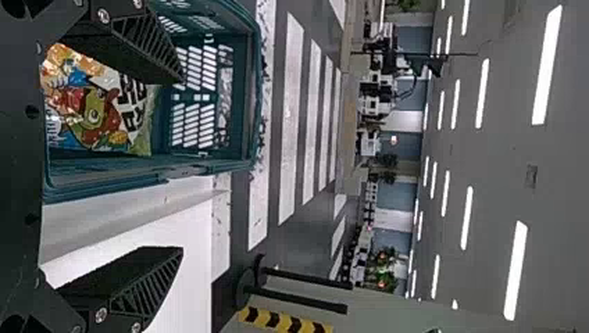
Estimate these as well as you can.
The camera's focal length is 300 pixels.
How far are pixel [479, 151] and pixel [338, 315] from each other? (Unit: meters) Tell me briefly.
Approximately 4.42m.
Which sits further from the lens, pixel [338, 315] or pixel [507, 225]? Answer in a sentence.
Pixel [507, 225] is the farther one.
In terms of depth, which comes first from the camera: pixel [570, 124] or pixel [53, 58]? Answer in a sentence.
It looks like pixel [53, 58] is nearer.
